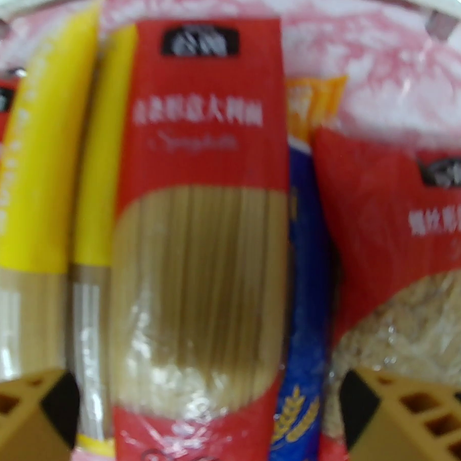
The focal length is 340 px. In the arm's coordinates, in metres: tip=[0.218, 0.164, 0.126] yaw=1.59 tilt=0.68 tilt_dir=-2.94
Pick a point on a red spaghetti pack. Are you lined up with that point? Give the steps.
Red spaghetti pack: at (199, 237)
Spot straight below the gripper: (233, 362)
Gap right in the image ≈ -0.013 m
Gap up in the image ≈ 0.056 m
Image right, in the arm's axes = (cos(yaw), sin(yaw)) = (cos(1.59), sin(1.59)) = (-0.019, 1.000)
Image up, in the arm's axes = (-sin(yaw), cos(yaw)) = (-1.000, -0.019)
Move = gap right × image right + gap up × image up = -0.013 × (-0.019, 1.000) + 0.056 × (-1.000, -0.019) = (-0.056, -0.014) m
New position = tip + move = (0.218, 0.164) + (-0.056, -0.014) = (0.162, 0.150) m
Distance to move = √((-0.056)² + (-0.014)²) = 0.058 m
Lined up (within 0.02 m)? 0.058 ≥ 0.02, so no
